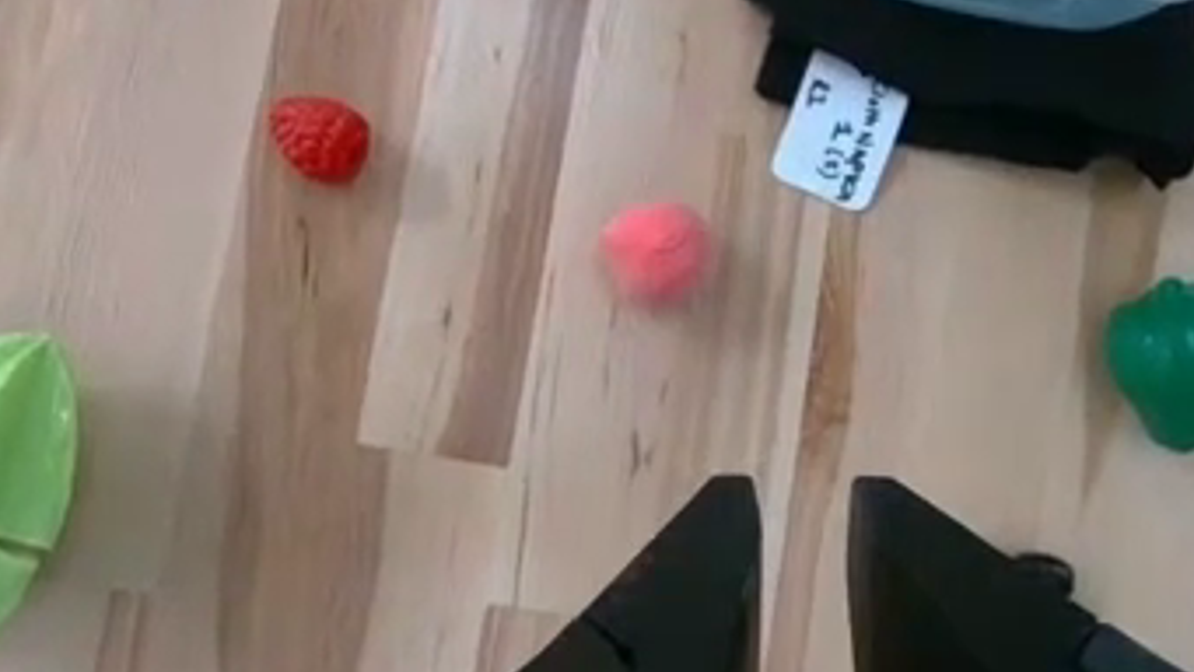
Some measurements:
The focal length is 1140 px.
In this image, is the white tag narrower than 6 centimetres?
yes
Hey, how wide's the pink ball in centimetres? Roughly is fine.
3 centimetres
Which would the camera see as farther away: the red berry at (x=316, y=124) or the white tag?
the white tag
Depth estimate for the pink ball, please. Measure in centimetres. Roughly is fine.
33 centimetres
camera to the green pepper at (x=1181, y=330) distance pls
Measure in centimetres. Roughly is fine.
36 centimetres
